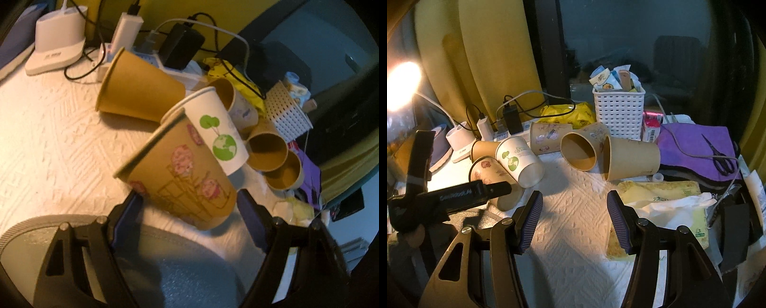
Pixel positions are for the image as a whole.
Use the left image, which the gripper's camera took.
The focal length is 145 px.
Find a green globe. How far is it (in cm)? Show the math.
Location: (225, 148)
Edges: (224, 134), (224, 160)
Size in pixels = 160 - 134 = 26 px
Physical size: about 2.3 cm
Depth = focal length * physical size / size in pixels = 145 * 2.3 / 26 = 12.8 cm
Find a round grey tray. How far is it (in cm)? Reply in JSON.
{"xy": [166, 273], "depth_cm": 9.3}
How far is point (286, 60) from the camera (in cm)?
27.8
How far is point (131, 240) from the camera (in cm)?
9.5
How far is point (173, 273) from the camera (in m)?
0.095
